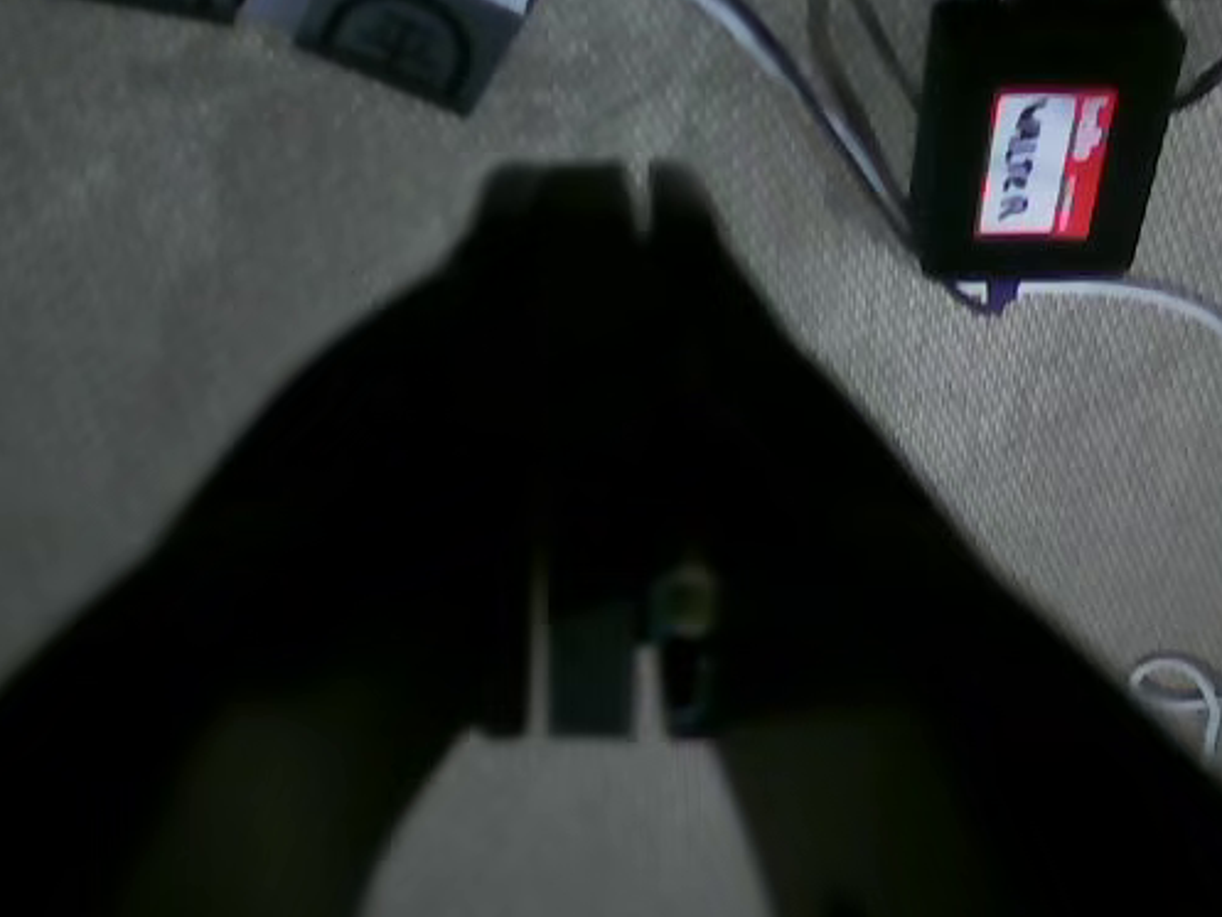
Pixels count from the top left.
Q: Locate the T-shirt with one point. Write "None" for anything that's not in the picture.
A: None
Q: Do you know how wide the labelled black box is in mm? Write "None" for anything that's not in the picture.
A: 102
